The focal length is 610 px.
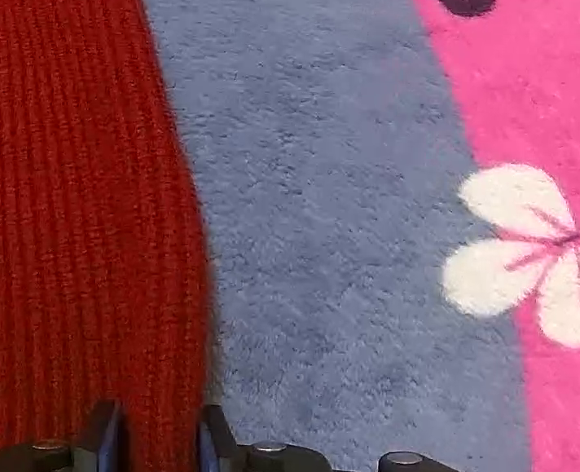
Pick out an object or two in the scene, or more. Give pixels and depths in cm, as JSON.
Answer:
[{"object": "blanket", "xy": [450, 95], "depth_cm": 21.1}]

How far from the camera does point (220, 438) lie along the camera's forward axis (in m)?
0.11

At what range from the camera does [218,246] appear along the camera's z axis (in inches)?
7.16

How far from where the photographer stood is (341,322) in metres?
0.17

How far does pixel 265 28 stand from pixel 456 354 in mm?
139

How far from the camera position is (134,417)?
0.13 metres

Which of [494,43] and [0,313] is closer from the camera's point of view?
[0,313]

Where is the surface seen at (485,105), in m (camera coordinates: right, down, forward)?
(0.071, -0.046, 0.208)

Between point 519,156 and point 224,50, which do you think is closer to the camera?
point 519,156

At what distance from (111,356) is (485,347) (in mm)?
103

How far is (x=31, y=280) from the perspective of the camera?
16.2cm

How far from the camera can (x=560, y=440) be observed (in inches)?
6.09

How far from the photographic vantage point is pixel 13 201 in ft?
0.58

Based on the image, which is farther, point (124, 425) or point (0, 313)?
point (0, 313)

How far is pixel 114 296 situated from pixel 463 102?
0.447 ft

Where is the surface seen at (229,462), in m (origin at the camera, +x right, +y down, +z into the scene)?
(-0.010, 0.039, 0.100)

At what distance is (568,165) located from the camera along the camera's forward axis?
197mm

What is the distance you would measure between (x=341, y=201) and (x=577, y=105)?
10.4 cm
